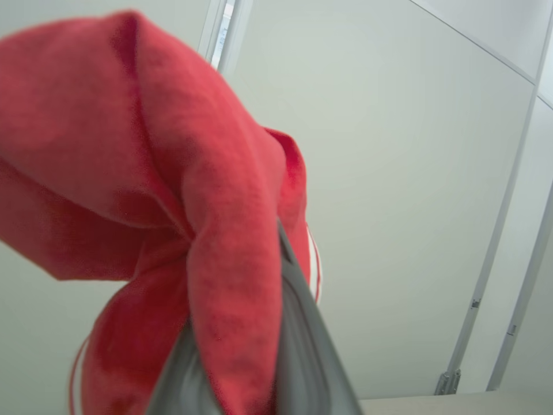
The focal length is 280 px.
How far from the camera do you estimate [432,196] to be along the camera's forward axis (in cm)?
85.1

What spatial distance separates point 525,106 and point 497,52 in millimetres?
245

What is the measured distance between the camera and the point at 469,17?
0.791 meters

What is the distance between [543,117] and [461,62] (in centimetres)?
34.3

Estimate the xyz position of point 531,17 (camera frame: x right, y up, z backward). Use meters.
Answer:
(0.829, 0.617, -0.902)

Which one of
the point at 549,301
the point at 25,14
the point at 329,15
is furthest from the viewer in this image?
the point at 549,301

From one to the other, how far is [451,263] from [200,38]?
965 mm

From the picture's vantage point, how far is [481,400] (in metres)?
0.595

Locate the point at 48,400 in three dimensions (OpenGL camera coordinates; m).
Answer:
(-0.460, -0.391, -0.516)

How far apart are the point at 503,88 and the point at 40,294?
135.0 centimetres

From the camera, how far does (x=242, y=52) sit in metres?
0.573

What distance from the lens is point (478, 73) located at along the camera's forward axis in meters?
0.852

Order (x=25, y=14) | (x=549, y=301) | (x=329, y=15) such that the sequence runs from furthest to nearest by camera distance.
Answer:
(x=549, y=301), (x=329, y=15), (x=25, y=14)

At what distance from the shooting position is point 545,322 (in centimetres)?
77.7

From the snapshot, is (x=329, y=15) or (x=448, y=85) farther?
(x=448, y=85)

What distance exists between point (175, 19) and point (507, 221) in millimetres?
1080

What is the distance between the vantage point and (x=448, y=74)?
80.2 centimetres

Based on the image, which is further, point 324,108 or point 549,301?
point 549,301

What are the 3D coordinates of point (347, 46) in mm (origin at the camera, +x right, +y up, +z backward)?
(165, 376, -662)

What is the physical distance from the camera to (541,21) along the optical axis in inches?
35.97

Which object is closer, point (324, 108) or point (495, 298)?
point (324, 108)

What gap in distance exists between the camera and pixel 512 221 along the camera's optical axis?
2.955 feet

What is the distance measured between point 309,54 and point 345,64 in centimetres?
9.8
